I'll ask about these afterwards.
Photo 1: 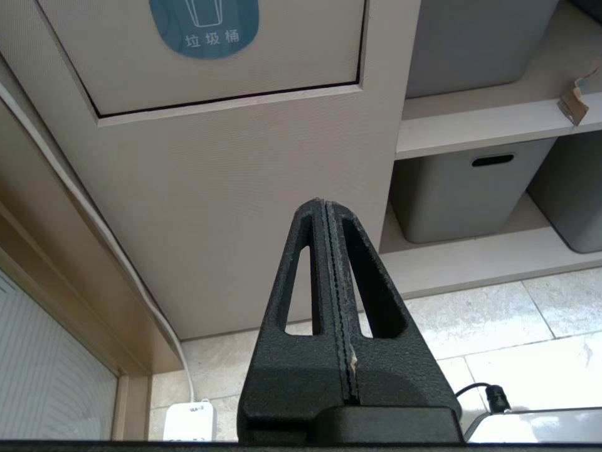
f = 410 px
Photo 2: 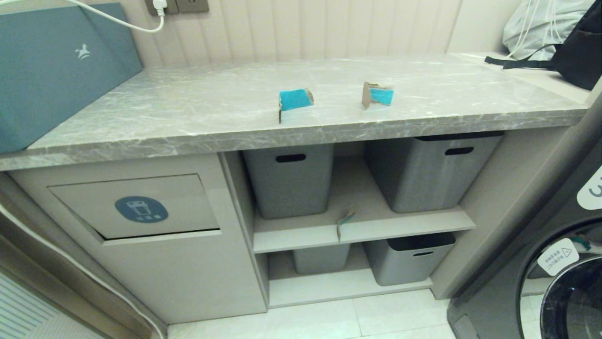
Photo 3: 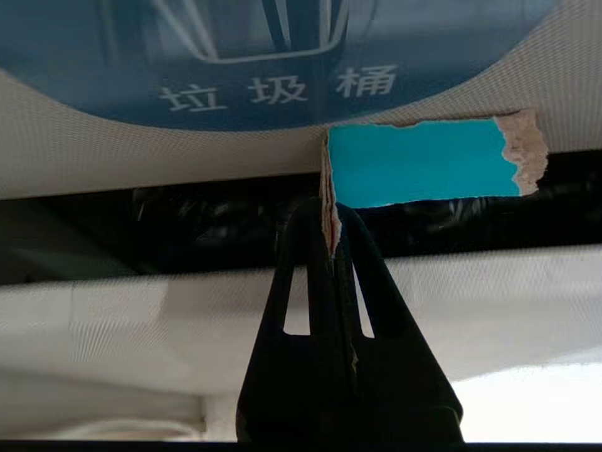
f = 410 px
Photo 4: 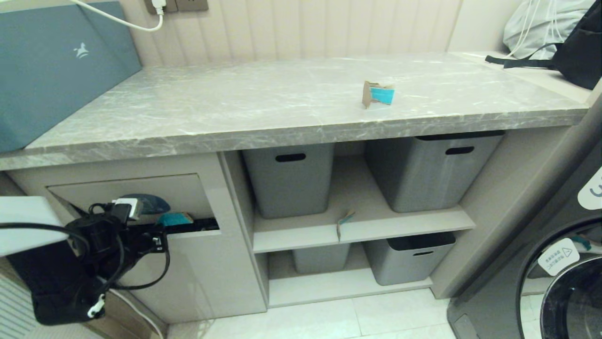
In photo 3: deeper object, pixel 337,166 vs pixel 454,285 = Pixel 454,285
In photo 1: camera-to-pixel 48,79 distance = 39.3 cm
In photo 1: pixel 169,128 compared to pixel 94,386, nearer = Pixel 169,128
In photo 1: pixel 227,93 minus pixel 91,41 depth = 7.6 cm
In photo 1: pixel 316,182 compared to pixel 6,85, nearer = Pixel 6,85
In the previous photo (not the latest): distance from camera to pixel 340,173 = 12.0 cm
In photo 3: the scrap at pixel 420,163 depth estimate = 12.1 cm
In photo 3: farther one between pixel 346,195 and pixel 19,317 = Pixel 19,317
